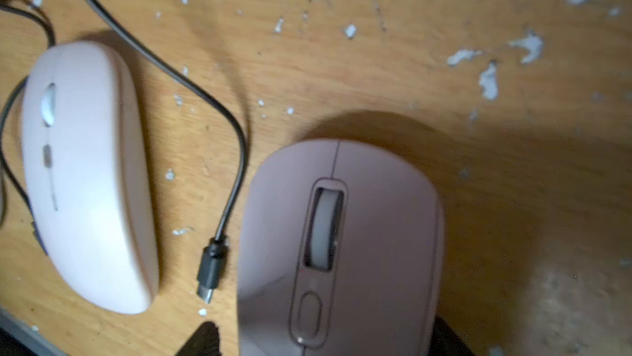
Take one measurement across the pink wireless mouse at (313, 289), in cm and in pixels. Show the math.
Real size ≈ 5.3 cm
Edges: (237, 288), (439, 291)
Size in pixels = √((439 − 237)² + (291 − 288)²) = 202 px
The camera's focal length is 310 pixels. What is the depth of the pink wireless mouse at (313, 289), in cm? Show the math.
Depth = focal length × real size / size in pixels = 310 × 5.3 / 202 = 8.1 cm
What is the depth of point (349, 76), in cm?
9.8
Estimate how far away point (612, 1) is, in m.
0.073
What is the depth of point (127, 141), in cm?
12.0
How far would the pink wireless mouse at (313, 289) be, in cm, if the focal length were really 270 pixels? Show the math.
Depth = focal length × real size / size in pixels = 270 × 5.3 / 202 = 7.1 cm
